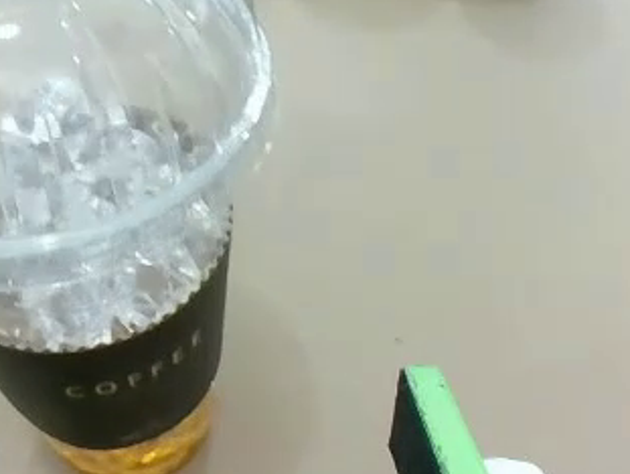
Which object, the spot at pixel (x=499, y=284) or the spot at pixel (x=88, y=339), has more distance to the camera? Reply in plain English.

Between the spot at pixel (x=499, y=284) and the spot at pixel (x=88, y=339), the more distant from the lens is the spot at pixel (x=499, y=284).

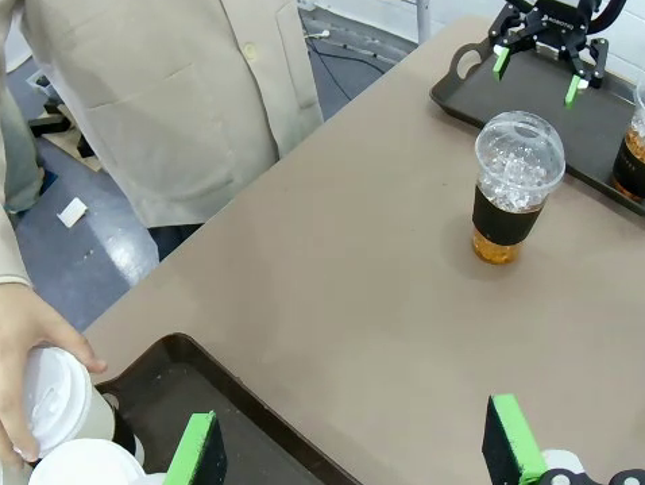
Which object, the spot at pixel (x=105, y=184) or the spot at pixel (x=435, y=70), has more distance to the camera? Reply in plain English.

Between the spot at pixel (x=105, y=184) and the spot at pixel (x=435, y=70), the more distant from the lens is the spot at pixel (x=105, y=184).

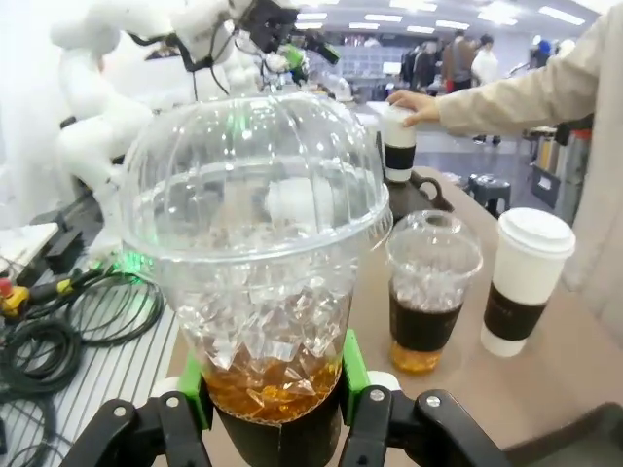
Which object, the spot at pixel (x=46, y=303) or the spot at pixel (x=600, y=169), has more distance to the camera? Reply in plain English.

Between the spot at pixel (x=46, y=303) and the spot at pixel (x=600, y=169), the more distant from the lens is the spot at pixel (x=46, y=303).

